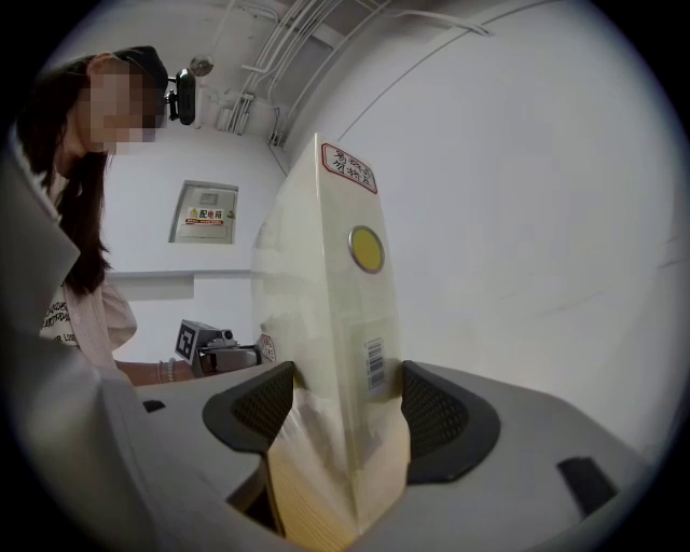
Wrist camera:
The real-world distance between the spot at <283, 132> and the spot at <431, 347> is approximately eighty-five inches.
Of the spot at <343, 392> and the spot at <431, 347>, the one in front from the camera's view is the spot at <343, 392>.
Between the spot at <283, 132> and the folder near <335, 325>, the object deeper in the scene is the spot at <283, 132>.
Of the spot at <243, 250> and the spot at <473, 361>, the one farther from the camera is the spot at <243, 250>.
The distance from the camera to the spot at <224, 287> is thirty-seven inches.
